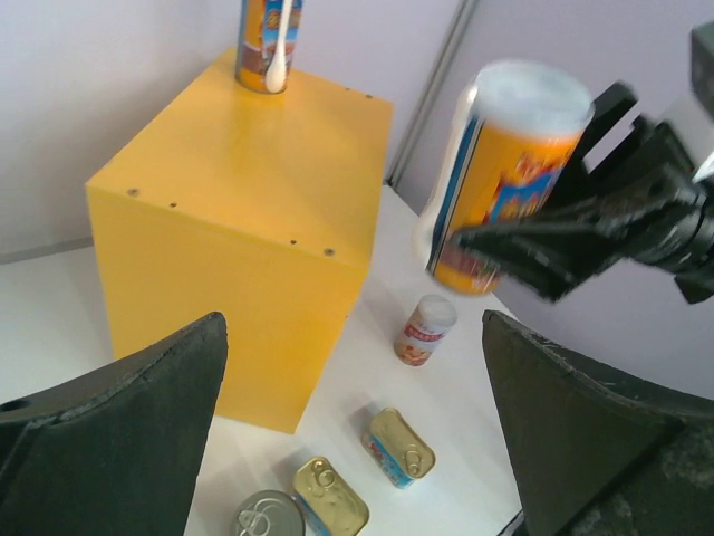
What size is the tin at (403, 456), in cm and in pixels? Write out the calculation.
True size ~ 9.8 cm
Endpoints: (372, 420), (421, 477)
Apparent size = sqrt((421 - 372)**2 + (477 - 420)**2) = 75 px
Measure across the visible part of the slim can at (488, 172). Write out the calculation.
True size ~ 14.7 cm
Endpoints: (432, 274), (548, 65)
Apparent size = sqrt((548 - 432)**2 + (274 - 65)**2) = 239 px
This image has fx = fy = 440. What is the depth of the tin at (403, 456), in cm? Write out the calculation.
Distance from the camera = focal length * true size / apparent size = 440 * 9.8 / 75 = 57.5 cm
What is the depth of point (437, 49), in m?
0.929
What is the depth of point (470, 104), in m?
0.226
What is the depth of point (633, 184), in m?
0.245
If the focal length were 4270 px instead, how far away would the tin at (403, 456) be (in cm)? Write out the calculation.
Distance from the camera = focal length * true size / apparent size = 4270 * 9.8 / 75 = 557.9 cm
